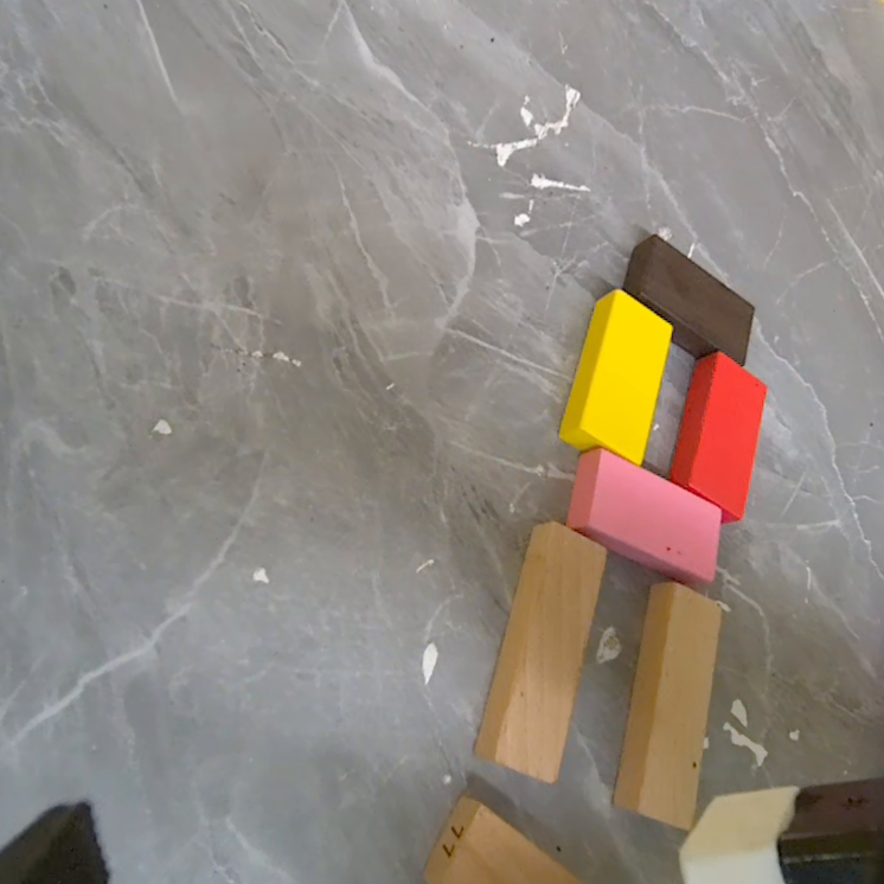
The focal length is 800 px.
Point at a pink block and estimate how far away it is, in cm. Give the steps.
Location: (635, 511)
Edge pixels: (628, 557), (665, 479)
Size in pixels = √((665 - 628)² + (557 - 479)²) = 86 px
Real size ≈ 3.2 cm
Depth = focal length × real size / size in pixels = 800 × 3.2 / 86 = 29.8 cm
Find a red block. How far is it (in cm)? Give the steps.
Location: (715, 457)
Edge pixels: (706, 499), (733, 361)
Size in pixels = √((733 - 706)² + (499 - 361)²) = 141 px
Real size ≈ 5.8 cm
Depth = focal length × real size / size in pixels = 800 × 5.8 / 141 = 32.9 cm
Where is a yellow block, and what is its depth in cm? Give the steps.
Location: (627, 344)
Edge pixels: (600, 448), (640, 304)
Size in pixels = √((640 - 600)² + (448 - 304)²) = 149 px
Real size ≈ 5.9 cm
Depth = focal length × real size / size in pixels = 800 × 5.9 / 149 = 31.7 cm
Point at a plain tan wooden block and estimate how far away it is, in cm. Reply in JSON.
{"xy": [493, 872], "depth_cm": 23.6}
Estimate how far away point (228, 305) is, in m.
0.251
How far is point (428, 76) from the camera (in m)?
0.312
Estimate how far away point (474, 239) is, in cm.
30.4
